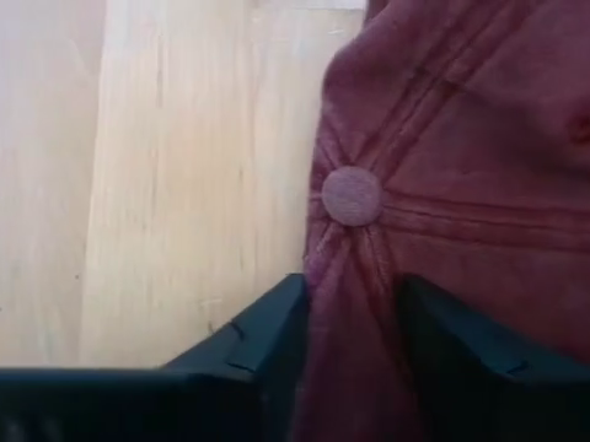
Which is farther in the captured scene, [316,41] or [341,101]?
[316,41]

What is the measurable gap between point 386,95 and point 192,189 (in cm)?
6.5

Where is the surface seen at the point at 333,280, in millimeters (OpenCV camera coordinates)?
(10, 16, 103)

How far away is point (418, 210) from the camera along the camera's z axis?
10.7 cm

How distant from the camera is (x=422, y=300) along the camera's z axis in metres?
0.090

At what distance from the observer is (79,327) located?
112mm

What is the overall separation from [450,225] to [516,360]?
50 millimetres

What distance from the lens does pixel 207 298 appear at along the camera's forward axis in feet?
0.379

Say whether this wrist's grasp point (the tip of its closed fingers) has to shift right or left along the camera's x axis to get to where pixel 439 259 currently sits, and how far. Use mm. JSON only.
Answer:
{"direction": "right", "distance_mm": 22}

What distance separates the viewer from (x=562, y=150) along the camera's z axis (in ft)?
0.352

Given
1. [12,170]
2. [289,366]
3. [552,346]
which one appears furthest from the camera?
[12,170]

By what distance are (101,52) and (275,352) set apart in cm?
12.3

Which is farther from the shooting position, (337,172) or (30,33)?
(30,33)

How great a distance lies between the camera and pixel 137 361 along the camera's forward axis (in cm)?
11.0

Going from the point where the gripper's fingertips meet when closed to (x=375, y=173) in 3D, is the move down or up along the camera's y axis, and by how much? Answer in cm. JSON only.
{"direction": "up", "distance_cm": 3.3}

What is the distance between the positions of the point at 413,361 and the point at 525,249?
43 millimetres

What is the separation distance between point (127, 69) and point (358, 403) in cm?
12.6

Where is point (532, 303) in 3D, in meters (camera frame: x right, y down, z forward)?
(0.063, 0.022, 0.101)

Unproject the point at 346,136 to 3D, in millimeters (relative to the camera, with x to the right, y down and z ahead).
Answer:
(15, -24, 114)

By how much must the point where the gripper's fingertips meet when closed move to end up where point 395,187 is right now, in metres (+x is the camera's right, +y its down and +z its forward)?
(0.011, -0.029, 0.001)

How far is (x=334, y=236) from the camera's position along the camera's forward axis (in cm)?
10.7

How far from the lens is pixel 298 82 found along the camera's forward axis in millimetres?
138

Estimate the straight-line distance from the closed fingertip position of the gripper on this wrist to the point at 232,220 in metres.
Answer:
0.043

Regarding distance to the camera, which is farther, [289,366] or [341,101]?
[341,101]

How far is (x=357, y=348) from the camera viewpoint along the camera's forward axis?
100 mm

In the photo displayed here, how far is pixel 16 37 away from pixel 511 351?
17.0 centimetres

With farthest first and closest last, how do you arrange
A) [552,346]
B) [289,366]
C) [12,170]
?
[12,170]
[552,346]
[289,366]
